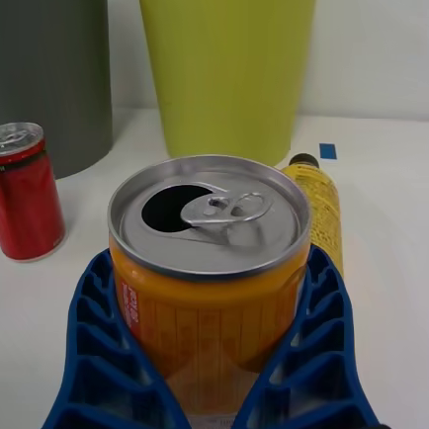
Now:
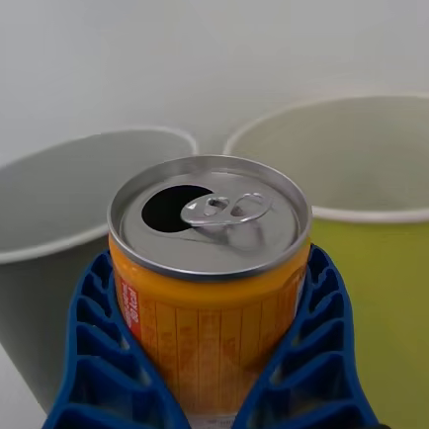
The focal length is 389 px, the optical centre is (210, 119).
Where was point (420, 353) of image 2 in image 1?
[238, 73]
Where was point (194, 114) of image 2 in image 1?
out of view
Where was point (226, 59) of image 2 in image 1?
out of view
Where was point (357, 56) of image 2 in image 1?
out of view
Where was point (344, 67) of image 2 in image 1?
out of view
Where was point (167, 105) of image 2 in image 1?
out of view
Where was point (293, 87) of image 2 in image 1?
out of view
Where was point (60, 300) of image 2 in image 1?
out of view
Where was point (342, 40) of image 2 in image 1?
out of view
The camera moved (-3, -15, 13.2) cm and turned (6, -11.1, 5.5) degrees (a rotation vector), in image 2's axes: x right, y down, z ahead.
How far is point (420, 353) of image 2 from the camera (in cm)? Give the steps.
Same point in image 1: (238, 73)
Lens distortion: small
Corrected for the turn = (238, 73) rotated by (-6, 11.1, -5.5) degrees = (313, 107)
Disparity in y = 107 - 353 = -246 px
Pixels from centre = 107 - 119 = -12 px
Depth = (focal length * move down - pixels from centre * move ahead) / disparity = (389 * (-15) - (-12) * 13.2) / (-246) = (-5835 - (-158.4)) / (-246) = -5676.6 / (-246) = 23.1 cm
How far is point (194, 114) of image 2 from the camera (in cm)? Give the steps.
Same point in image 1: out of view, so can't triangulate
Depth ~ 40.5 cm
